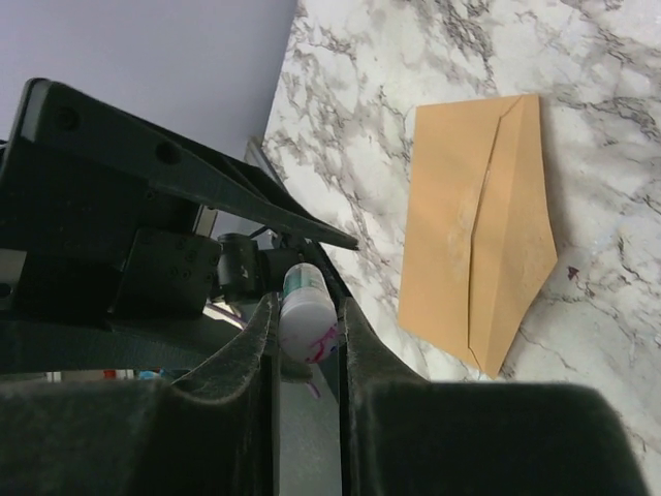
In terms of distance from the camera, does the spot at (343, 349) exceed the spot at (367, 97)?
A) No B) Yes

A

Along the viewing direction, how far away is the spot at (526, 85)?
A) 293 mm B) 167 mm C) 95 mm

A

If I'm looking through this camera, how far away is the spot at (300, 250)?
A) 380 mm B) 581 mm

B

